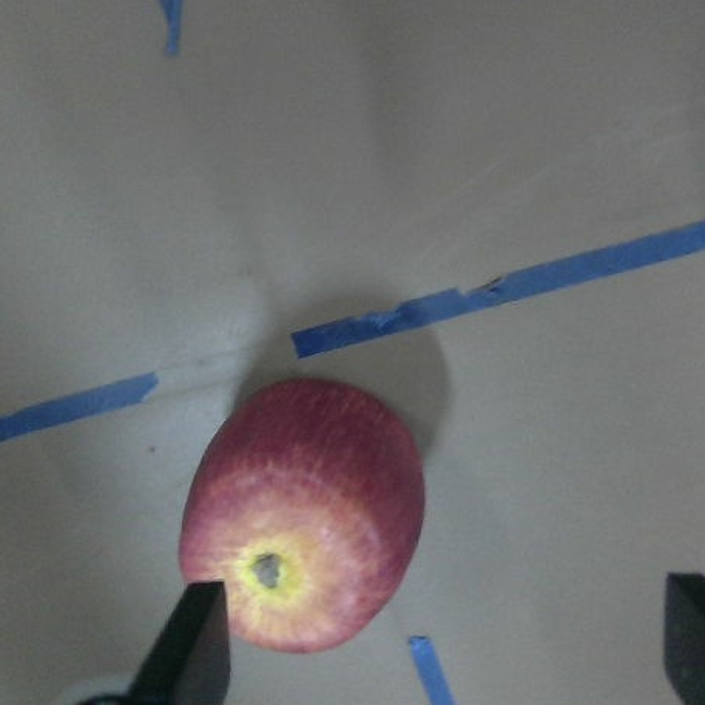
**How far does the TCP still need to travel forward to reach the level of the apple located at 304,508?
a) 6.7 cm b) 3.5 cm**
b)

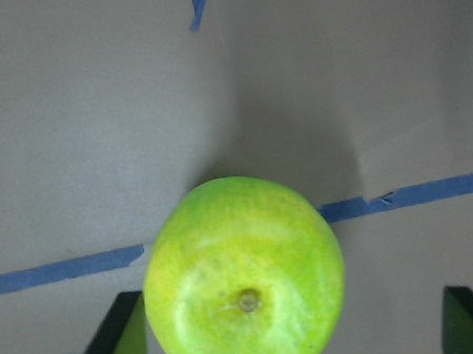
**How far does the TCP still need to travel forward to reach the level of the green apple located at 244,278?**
1.7 cm.

